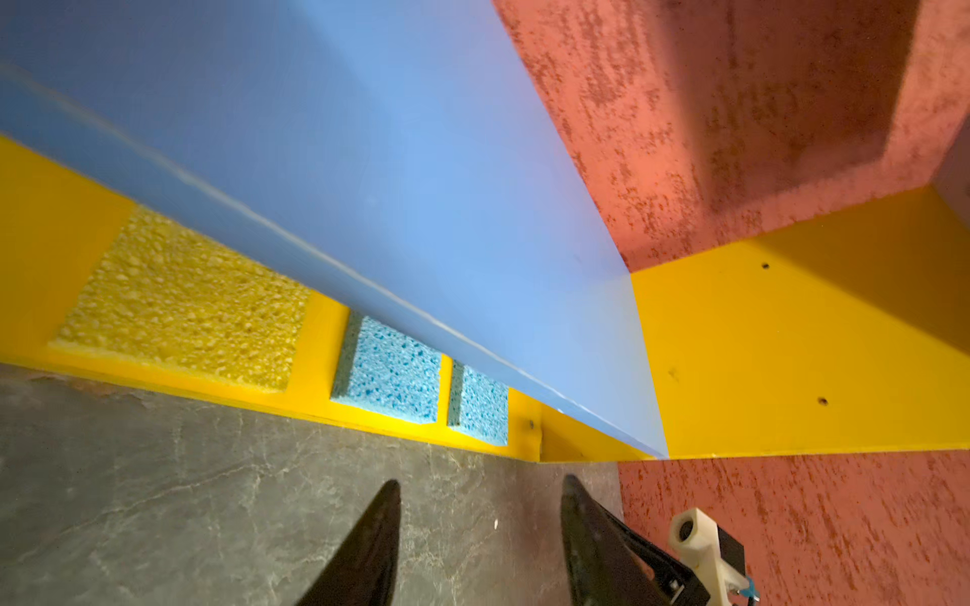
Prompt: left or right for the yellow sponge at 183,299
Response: Left

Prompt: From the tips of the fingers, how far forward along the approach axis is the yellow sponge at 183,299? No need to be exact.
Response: Roughly 6 cm

